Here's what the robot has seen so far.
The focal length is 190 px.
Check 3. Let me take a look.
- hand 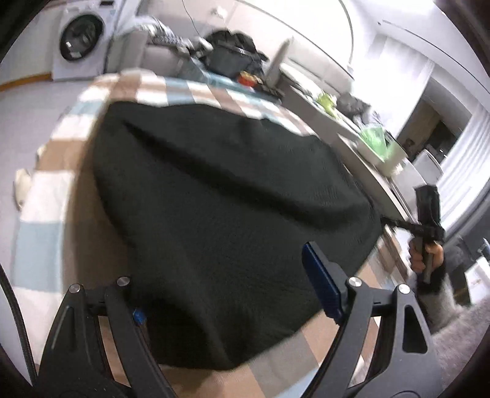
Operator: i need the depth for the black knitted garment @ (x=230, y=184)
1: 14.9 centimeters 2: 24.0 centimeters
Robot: 2
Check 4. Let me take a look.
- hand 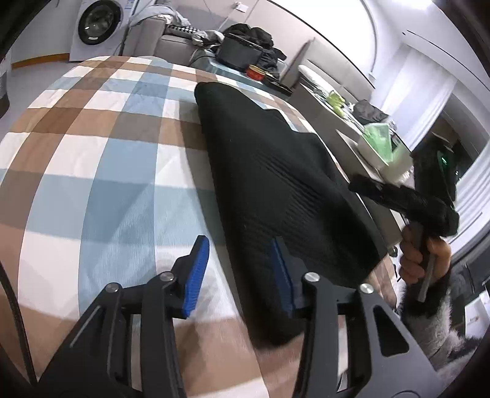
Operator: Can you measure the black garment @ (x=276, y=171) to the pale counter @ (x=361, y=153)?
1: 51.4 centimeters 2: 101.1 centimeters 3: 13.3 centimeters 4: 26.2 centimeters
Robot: 1
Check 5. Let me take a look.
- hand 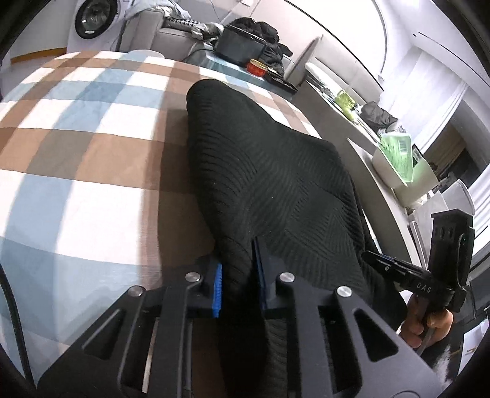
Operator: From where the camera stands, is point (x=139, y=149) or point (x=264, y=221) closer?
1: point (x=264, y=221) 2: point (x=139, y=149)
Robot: 1
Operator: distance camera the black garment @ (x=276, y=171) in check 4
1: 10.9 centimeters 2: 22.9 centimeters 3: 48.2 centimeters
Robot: 2
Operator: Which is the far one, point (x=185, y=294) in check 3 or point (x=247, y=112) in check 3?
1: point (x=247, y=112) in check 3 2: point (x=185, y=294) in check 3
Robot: 1
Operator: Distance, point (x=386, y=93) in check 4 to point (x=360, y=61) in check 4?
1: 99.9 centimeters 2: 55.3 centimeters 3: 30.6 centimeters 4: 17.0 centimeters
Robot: 1
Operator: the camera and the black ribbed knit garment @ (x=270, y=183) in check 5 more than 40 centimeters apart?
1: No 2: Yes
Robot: 1
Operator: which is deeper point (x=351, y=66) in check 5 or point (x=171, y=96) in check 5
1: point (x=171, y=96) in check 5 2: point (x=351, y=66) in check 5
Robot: 2
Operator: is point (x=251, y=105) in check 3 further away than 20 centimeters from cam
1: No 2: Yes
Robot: 2
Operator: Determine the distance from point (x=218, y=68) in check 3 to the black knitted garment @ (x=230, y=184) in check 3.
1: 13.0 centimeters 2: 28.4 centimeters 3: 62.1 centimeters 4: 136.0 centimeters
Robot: 4
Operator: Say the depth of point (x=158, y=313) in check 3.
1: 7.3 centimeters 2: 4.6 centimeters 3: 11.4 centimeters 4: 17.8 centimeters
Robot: 3
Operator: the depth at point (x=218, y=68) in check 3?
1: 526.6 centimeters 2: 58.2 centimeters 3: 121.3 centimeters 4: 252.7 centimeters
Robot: 3
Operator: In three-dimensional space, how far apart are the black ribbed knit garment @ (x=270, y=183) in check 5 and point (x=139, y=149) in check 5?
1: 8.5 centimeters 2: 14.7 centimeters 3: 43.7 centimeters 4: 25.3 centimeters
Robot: 2
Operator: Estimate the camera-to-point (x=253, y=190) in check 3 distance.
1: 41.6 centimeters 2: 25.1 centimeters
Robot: 2
